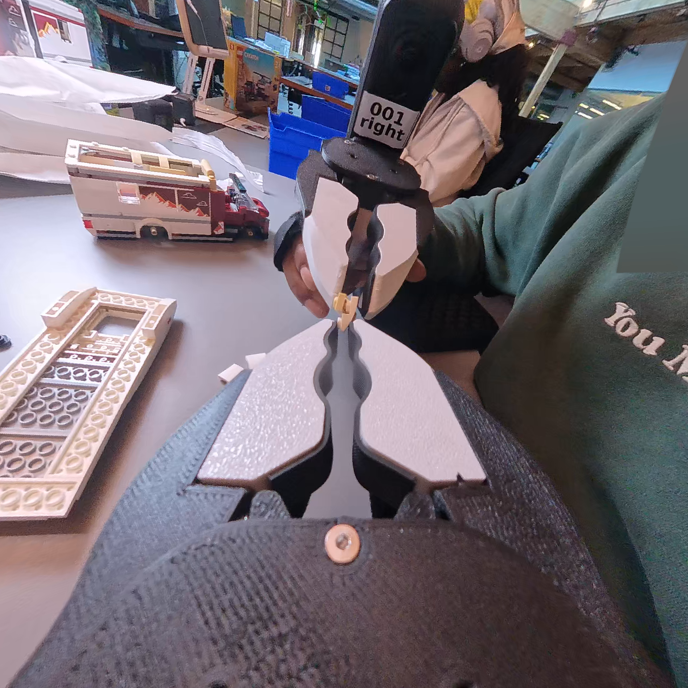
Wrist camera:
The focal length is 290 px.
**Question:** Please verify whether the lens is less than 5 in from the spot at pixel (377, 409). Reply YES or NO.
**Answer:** YES

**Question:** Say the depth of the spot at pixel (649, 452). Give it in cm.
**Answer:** 15.5 cm

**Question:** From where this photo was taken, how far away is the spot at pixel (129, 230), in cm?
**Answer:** 29.9 cm

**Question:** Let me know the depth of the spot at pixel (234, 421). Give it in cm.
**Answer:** 7.7 cm

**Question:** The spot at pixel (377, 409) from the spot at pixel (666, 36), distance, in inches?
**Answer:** 304.4 in

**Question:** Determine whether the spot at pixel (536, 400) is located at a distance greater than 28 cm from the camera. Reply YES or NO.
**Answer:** NO

